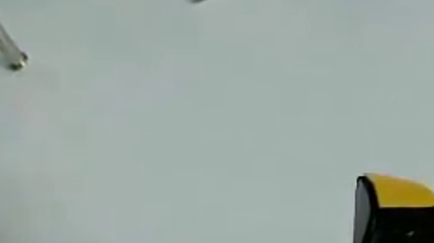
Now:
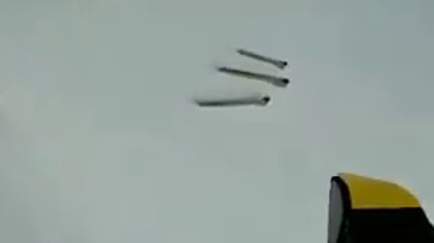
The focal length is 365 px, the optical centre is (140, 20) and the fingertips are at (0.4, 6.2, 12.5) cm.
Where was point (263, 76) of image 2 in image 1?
out of view
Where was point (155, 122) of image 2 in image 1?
[163, 24]
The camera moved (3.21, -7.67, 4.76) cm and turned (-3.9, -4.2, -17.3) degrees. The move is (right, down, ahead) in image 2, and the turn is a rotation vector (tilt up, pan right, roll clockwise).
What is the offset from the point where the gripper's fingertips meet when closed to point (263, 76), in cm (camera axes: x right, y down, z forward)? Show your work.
In image 1: out of view, so can't triangulate
Estimated depth ≈ 26.0 cm
Right of the camera ≈ 9.2 cm
Down from the camera ≈ 4.2 cm
Offset = (right, down, depth) - fingertips = (9.2, 4.2, 26.0) - (0.4, 6.2, 12.5) = (8.8, -2.0, 13.5) cm
Between the fingers? no
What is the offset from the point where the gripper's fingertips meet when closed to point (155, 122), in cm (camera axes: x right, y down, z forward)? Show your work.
In image 1: (163, 24)
Lens distortion: small
Without the rotation = (163, 24) rotated by (3.9, 4.2, 17.3) degrees = (191, 10)
Disparity in y = 10 - 122 = -112 px
Pixels from centre = 10 - 20 = -10 px
Depth = (focal length × move down - pixels from centre × move ahead) / disparity = (365 × (-7.67) - (-10) × 4.76) / (-112) = (-2799.55 - (-47.6)) / (-112) = -2751.95 / (-112) = 24.6 cm
Right of the camera ≈ 1.0 cm
Down from the camera ≈ 7.1 cm
Offset = (right, down, depth) - fingertips = (1.0, 7.1, 24.6) - (0.4, 6.2, 12.5) = (0.6, 0.9, 12.1) cm
Between the fingers? no
